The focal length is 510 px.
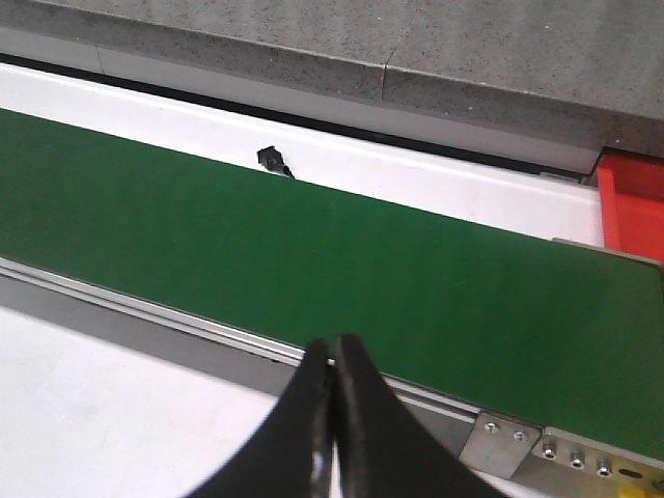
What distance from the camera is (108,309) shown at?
350mm

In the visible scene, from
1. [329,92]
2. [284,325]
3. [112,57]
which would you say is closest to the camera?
[284,325]

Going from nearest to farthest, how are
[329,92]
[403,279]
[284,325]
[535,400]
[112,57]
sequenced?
[535,400] → [284,325] → [403,279] → [329,92] → [112,57]

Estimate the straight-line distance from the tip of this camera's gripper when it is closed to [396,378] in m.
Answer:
0.190

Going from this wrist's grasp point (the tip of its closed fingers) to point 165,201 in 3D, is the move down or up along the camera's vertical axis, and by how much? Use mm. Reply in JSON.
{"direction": "up", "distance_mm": 59}

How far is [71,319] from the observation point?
0.387 m

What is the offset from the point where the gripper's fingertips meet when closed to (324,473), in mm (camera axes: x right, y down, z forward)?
(-4, -1, -48)

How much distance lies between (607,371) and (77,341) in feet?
1.188

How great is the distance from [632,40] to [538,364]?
0.438 meters

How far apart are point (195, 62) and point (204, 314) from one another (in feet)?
1.188

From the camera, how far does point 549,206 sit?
510 mm

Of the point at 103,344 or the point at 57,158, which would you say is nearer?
the point at 103,344

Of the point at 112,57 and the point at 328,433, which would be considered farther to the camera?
the point at 112,57

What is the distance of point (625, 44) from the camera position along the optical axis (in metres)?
0.557

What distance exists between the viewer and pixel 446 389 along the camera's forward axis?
11.47 inches

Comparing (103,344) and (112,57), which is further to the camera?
(112,57)

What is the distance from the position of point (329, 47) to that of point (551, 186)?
0.890ft

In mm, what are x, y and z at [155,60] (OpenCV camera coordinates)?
(-204, -208, 606)

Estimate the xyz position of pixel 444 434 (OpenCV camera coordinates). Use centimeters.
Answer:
(7.2, 12.3, 32.0)

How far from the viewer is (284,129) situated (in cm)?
59.2

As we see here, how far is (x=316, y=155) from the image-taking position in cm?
56.1

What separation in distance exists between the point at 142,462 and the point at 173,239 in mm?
147

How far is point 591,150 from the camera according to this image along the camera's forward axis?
0.509 meters

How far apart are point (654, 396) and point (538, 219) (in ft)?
0.760

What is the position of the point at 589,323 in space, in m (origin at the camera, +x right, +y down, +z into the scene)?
(0.166, 0.055, 0.327)

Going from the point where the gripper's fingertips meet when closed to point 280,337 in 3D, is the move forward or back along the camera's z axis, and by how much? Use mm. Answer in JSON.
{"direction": "forward", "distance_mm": 196}

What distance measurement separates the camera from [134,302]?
331 mm
